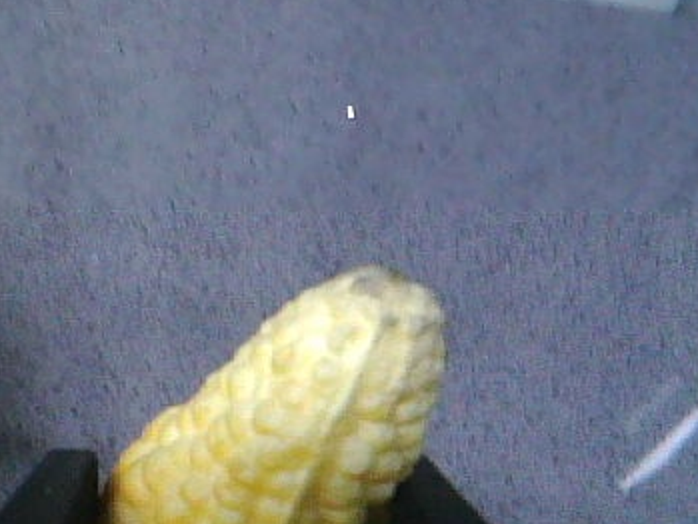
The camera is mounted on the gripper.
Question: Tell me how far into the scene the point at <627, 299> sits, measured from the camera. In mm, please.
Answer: 514mm.

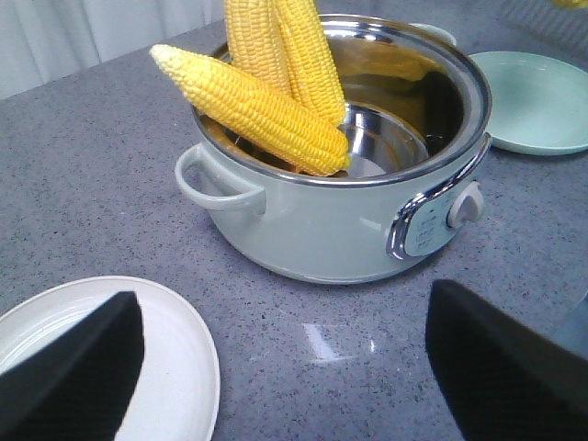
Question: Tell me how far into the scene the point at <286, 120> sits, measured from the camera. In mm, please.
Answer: 352mm.

